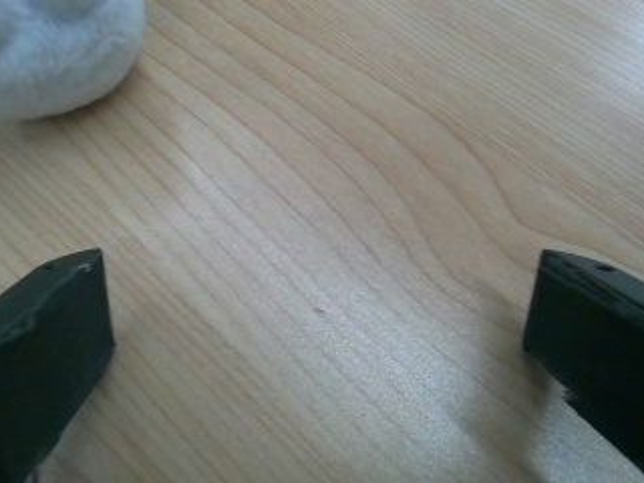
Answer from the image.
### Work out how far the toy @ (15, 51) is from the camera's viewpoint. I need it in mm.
91

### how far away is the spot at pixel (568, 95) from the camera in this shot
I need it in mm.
139

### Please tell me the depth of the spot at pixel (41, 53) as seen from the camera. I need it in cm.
9.4

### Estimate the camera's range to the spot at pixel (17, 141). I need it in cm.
11.6

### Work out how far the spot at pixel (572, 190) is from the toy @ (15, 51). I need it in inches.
5.6

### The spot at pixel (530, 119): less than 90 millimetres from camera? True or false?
false

